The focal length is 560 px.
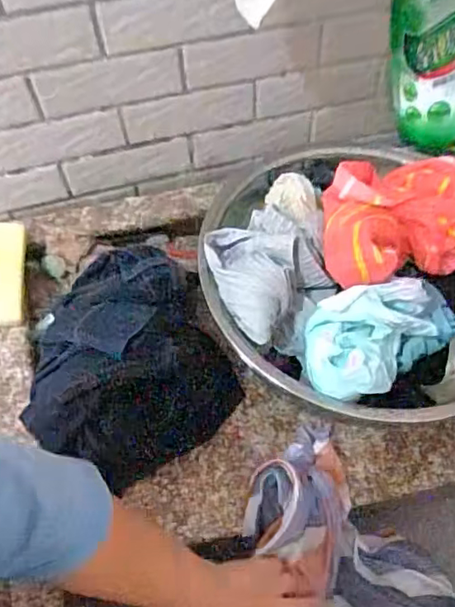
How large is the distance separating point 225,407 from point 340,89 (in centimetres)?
39.9

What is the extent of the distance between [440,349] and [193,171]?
37.2cm

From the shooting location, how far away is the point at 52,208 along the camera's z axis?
0.715 metres

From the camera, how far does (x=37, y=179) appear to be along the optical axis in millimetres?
691

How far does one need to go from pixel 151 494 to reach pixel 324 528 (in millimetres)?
182

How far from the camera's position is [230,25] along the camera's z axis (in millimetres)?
622

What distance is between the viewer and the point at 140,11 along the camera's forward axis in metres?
0.603

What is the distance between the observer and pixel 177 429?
1.887 feet

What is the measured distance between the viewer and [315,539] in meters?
0.529

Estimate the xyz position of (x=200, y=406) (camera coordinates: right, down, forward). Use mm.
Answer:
(-27, 116, 582)

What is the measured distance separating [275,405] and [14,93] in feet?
1.313

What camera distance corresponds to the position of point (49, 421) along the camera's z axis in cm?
52.4

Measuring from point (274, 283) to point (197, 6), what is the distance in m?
0.274

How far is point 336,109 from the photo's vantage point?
73.4cm

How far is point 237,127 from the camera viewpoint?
2.354 ft

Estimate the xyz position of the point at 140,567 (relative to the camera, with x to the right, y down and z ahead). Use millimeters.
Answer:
(-75, 231, 447)

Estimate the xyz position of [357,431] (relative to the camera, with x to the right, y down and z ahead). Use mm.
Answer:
(148, 149, 603)

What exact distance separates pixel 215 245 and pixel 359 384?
8.38 inches
